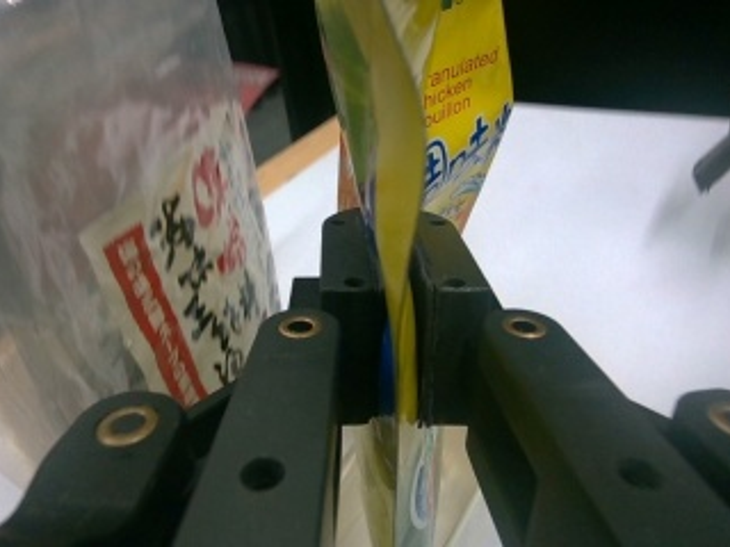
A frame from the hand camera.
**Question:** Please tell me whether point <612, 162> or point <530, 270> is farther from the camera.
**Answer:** Point <612, 162>.

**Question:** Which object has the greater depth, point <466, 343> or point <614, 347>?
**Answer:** Point <614, 347>.

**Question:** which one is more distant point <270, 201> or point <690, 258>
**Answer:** Point <270, 201>.

